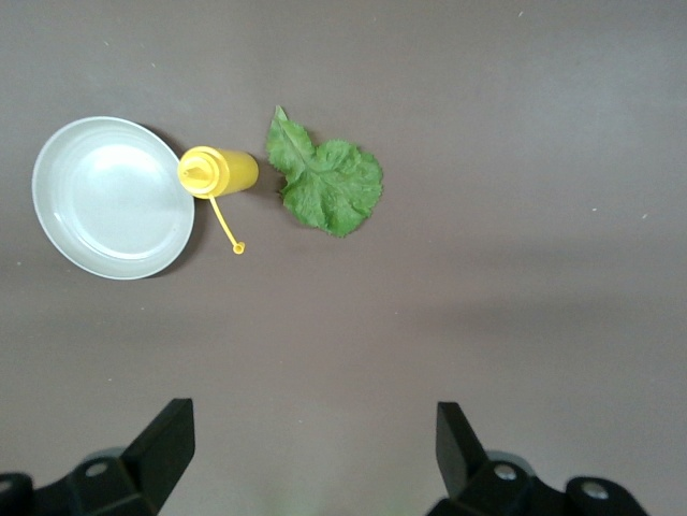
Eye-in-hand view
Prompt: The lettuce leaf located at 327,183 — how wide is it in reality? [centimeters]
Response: 10.1 cm

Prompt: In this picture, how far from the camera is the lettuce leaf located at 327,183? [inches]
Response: 20.1 in

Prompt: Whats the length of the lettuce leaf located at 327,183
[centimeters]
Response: 14.7 cm

